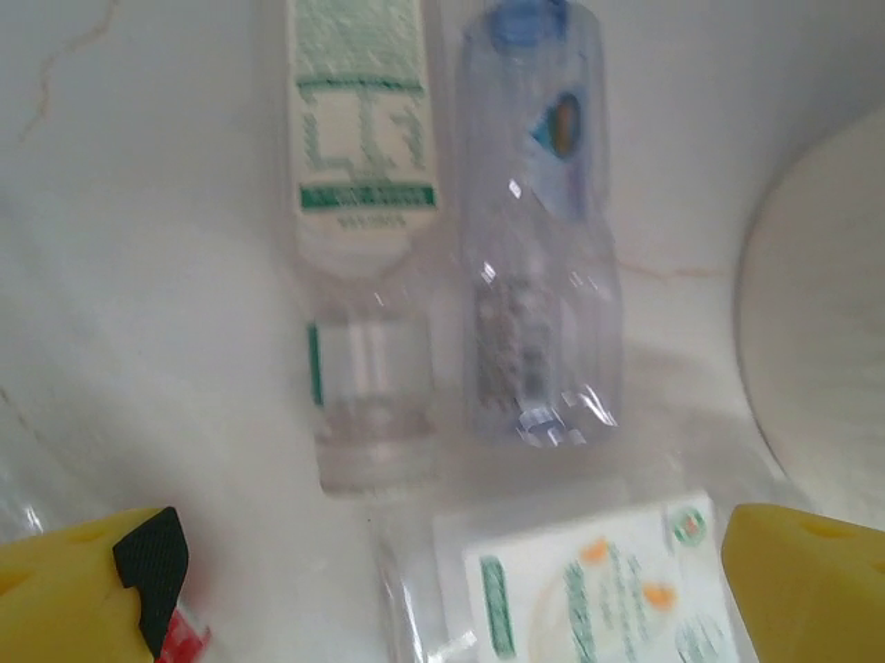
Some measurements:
**Which half of the photo, left or right, would you crop off to keep the flat white-labelled bottle at 595,594?**
left

**If this photo is mirrored horizontally, which side of the green-and-white labelled bottle at 362,209 will the flat white-labelled bottle at 595,594 be on, left or right?**
left

